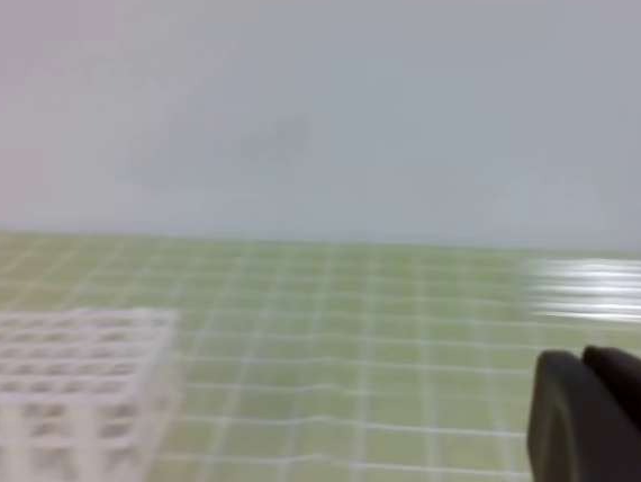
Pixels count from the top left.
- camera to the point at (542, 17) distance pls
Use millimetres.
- The point at (542, 17) sits about 660 mm away.
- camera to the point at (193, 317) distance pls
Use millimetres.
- The point at (193, 317) sits about 594 mm away.
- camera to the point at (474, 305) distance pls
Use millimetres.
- The point at (474, 305) sits about 617 mm away.
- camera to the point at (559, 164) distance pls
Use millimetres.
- The point at (559, 164) sits about 709 mm away.
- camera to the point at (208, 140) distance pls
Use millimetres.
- The point at (208, 140) sits about 757 mm away.
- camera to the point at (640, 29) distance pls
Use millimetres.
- The point at (640, 29) sits about 656 mm away.
